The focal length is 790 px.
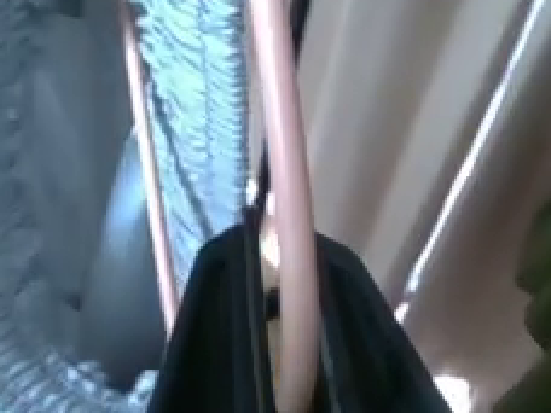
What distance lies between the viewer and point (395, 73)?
0.922 metres

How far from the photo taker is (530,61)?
0.792 meters

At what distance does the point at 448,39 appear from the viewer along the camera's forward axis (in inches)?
34.35

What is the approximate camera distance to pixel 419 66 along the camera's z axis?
0.901m

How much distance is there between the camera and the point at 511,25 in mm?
830

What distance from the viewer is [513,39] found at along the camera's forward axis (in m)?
0.829

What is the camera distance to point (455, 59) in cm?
89.2

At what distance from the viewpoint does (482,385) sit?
105.9cm

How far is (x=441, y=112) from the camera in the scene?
95.9 cm
